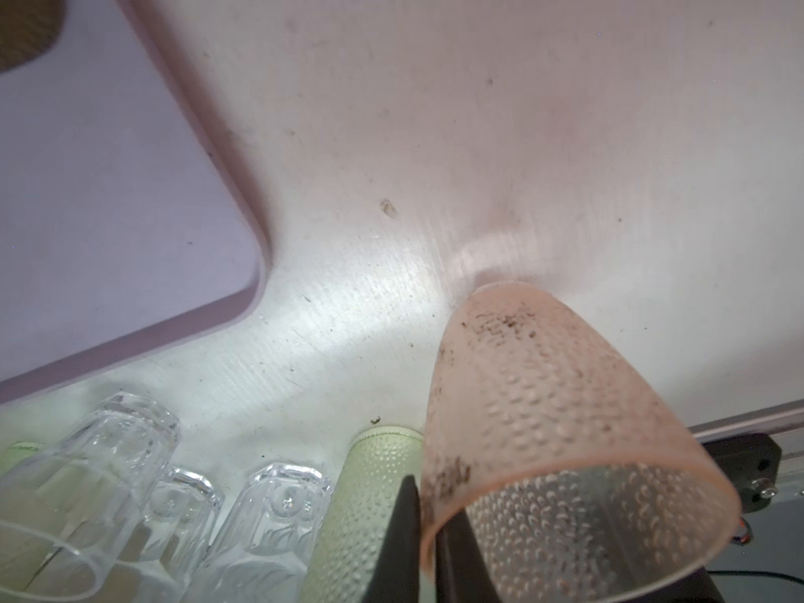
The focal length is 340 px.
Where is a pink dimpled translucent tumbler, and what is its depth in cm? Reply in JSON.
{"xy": [601, 505], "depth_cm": 12.0}
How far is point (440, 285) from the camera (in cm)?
16.2
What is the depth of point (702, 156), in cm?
13.5
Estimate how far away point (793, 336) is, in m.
0.18
